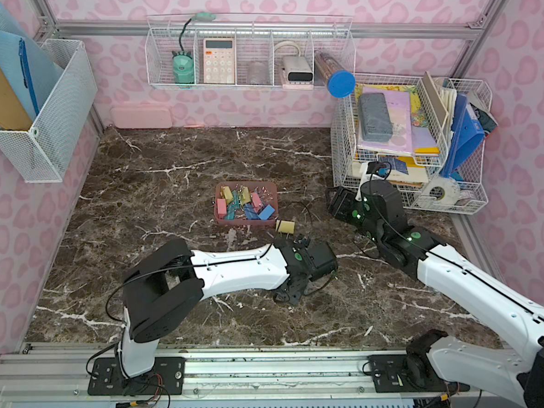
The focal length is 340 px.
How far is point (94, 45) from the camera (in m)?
1.028
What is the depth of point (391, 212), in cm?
61.0
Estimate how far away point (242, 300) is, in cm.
85.5
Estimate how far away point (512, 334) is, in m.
0.448
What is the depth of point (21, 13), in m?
0.860
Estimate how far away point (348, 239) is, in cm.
95.4
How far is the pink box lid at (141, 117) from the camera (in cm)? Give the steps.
Edge pixels: (110, 117), (172, 117)
Physical size ≈ 22.2 cm
Size in pixels = 172 − 110 = 62 px
Distance = focal length × physical size / size in pixels = 340 × 22.2 / 62 = 121.7 cm
